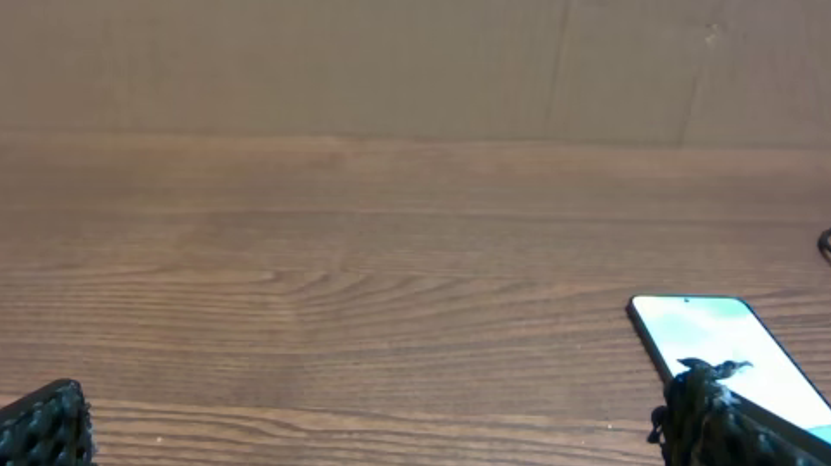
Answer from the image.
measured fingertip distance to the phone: 32.7 cm.
